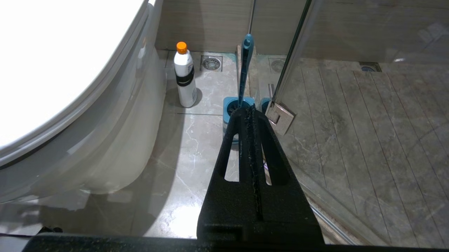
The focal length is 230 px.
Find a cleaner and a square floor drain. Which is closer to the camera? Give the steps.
Cleaner: pixel (184, 71), depth ≈ 67.7 cm
Square floor drain: pixel (211, 65), depth ≈ 92.1 cm
Depths: 67.7 < 92.1
Closer to the camera: cleaner
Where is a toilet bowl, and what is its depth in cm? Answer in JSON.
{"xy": [83, 95], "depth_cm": 33.8}
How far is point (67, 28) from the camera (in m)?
0.422
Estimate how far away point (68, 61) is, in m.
0.378
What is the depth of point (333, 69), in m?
0.351
